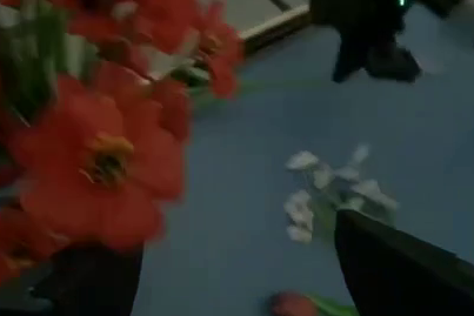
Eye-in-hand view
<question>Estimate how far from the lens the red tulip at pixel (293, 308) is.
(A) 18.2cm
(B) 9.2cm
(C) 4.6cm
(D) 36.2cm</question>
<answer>(D) 36.2cm</answer>
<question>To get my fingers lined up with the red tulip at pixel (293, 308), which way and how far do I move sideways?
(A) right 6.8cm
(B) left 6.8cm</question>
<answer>(A) right 6.8cm</answer>
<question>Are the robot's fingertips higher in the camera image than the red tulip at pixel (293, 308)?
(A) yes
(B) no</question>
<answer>(A) yes</answer>
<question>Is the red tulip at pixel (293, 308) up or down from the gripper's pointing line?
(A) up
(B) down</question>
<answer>(B) down</answer>
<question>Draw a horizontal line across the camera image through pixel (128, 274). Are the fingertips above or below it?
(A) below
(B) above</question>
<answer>(B) above</answer>
